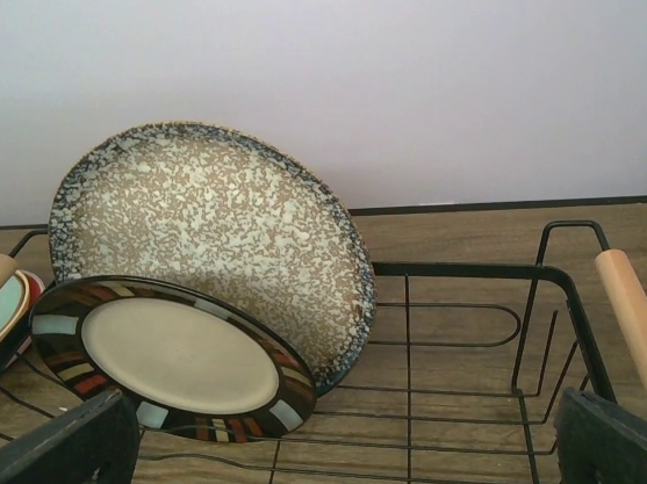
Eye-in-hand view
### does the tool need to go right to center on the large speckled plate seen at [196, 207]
no

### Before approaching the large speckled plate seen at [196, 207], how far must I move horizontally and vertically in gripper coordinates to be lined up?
left: 11.4 centimeters, down: 4.1 centimeters

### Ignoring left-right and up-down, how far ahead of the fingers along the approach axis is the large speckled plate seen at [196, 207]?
25.8 centimeters

